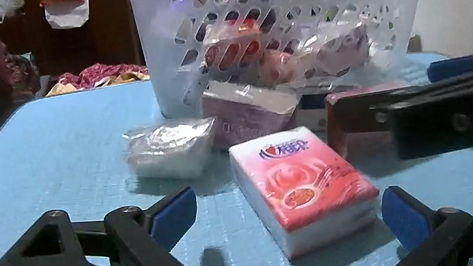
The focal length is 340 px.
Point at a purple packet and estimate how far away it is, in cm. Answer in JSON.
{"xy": [250, 112], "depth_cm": 21.5}
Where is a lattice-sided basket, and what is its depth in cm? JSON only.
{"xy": [270, 6], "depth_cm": 24.6}
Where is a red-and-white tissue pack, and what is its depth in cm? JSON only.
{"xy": [304, 189], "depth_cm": 15.2}
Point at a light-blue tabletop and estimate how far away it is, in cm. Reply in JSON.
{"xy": [62, 155], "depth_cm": 22.7}
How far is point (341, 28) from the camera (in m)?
0.28
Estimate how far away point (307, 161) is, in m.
0.17
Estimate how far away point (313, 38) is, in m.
0.28
